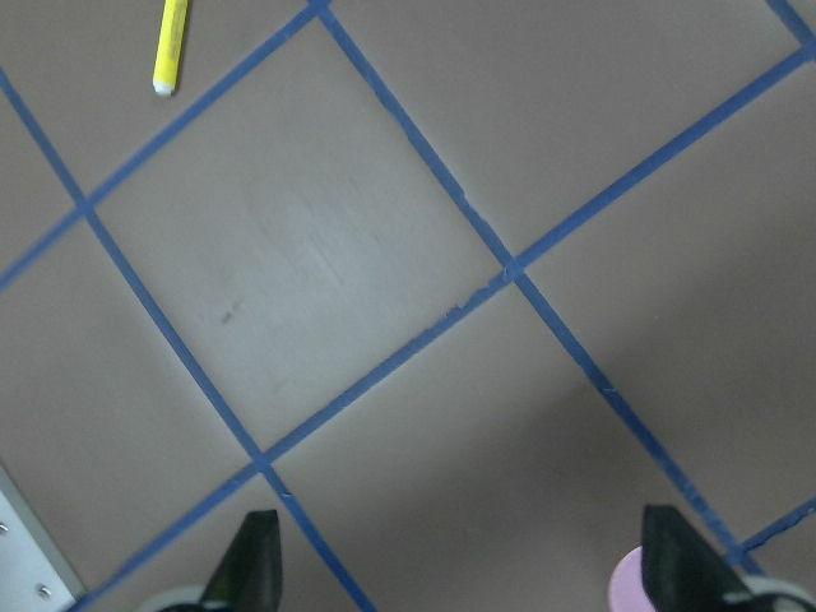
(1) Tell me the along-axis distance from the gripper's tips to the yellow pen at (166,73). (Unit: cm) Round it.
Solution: about 31 centimetres
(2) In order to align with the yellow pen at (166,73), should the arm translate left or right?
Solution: left
